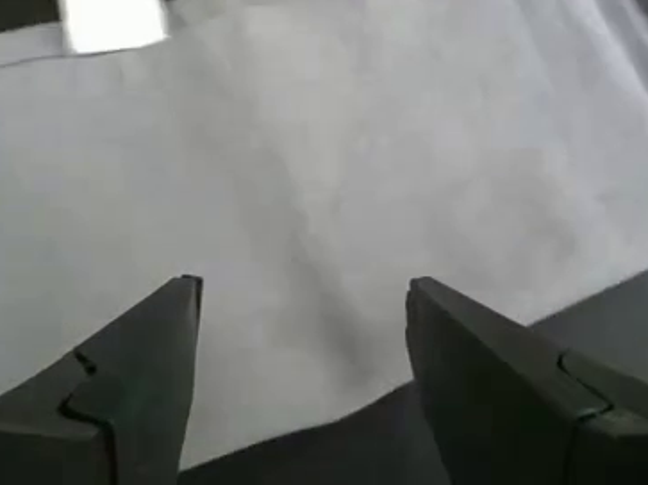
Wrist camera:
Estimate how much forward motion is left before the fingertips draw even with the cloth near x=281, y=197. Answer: Counting only the direction the gripper points, the cloth near x=281, y=197 is ahead of the jaw tips by 6 centimetres.
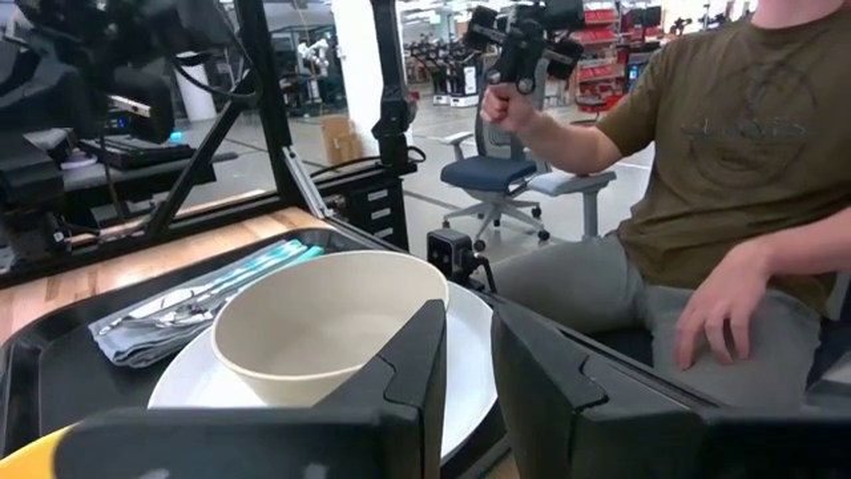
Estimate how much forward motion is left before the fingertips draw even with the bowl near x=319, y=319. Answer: Counting only the direction the gripper points, the bowl near x=319, y=319 is ahead of the jaw tips by 25 centimetres.
